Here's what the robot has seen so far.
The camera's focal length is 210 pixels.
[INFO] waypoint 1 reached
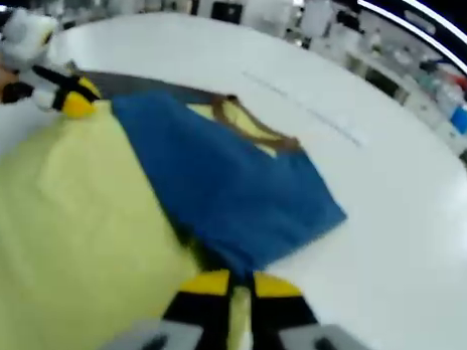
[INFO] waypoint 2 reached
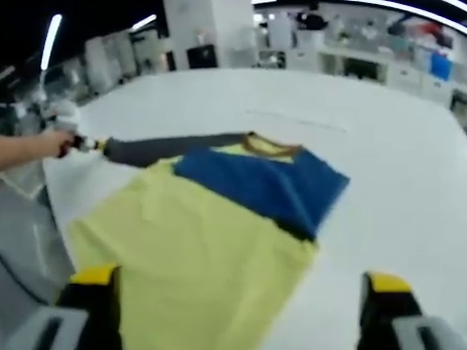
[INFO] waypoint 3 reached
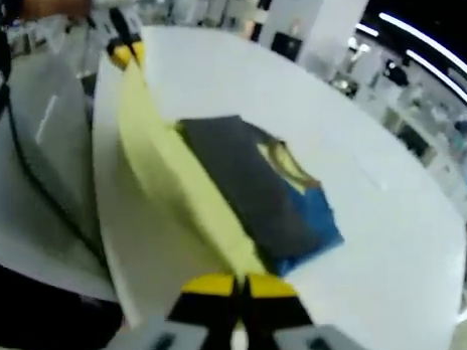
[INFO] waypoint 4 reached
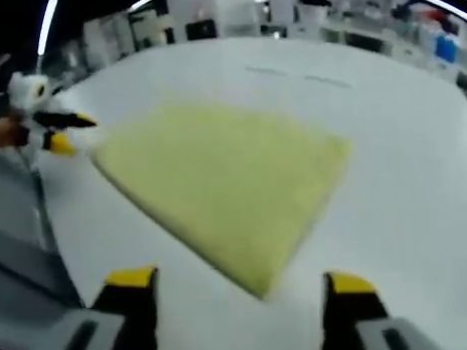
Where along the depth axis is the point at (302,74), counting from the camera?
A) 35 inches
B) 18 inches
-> B)
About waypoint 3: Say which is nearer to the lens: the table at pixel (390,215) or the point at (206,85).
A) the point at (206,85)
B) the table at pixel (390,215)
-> B)
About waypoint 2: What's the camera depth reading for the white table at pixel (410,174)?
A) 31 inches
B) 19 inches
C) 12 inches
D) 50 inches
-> C)
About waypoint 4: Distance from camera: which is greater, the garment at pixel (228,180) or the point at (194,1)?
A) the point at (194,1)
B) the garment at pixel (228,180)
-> A)
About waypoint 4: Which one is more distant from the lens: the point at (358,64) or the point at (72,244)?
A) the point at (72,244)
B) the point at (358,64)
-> B)
